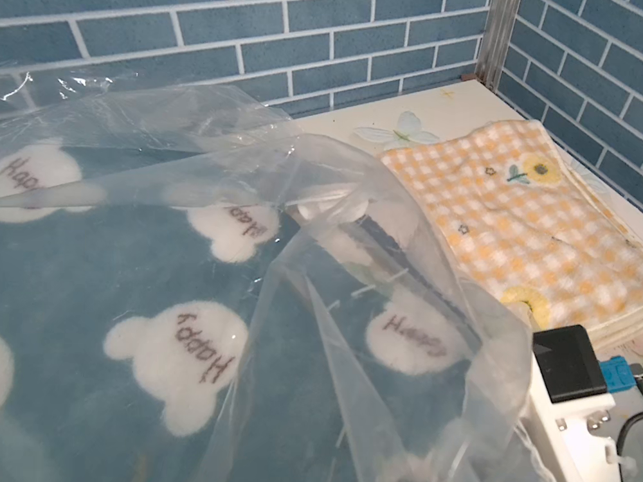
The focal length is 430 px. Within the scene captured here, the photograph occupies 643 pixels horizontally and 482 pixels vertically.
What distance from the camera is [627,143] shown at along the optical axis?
1.724 ft

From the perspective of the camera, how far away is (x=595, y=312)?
354mm

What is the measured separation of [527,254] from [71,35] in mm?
487

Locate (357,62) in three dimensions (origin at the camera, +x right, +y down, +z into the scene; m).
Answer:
(0.057, -0.237, 0.622)

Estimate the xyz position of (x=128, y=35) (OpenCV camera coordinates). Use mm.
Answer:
(-186, -196, 504)

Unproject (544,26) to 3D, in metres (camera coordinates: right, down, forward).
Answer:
(0.334, -0.302, 0.595)

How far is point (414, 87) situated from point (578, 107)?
258mm

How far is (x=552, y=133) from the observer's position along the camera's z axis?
636 mm

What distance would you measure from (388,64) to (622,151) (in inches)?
14.30

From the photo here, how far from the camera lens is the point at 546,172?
49.5 centimetres

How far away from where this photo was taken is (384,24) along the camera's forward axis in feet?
1.97

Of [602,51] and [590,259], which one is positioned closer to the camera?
[590,259]

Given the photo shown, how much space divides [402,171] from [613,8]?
34.8cm

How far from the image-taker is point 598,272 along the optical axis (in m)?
0.37

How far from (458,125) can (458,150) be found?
3.62 inches

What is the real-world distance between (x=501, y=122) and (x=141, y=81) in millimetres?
431

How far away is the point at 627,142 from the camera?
20.69 inches

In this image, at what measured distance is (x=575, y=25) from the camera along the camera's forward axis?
548 mm

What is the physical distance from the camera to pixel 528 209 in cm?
45.5
